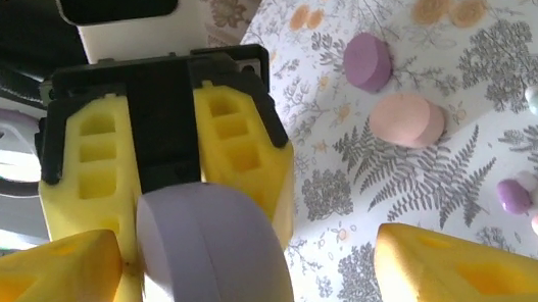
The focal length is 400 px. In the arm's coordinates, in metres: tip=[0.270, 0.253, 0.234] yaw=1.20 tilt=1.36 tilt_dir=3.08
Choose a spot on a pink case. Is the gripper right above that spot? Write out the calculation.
Pink case: at (407, 121)
Spot straight below the gripper: (246, 244)
Error right in the image ≈ -0.046 m, ignoring height (the point only appears right of the landing spot because of the viewpoint)
Error up in the image ≈ 0.156 m
Image right, in the arm's axes = (cos(yaw), sin(yaw)) = (cos(1.20), sin(1.20)) = (0.362, 0.932)
Image up, in the arm's axes = (-sin(yaw), cos(yaw)) = (-0.932, 0.362)
Move = error right * image right + error up * image up = -0.046 * (0.362, 0.932) + 0.156 * (-0.932, 0.362) = (-0.162, 0.014) m
New position = tip + move = (0.270, 0.253) + (-0.162, 0.014) = (0.108, 0.267) m
Distance to move = sqrt((-0.162)^2 + 0.014^2) = 0.163 m
Lined up (within 0.02 m)? 0.163 >= 0.02, so no
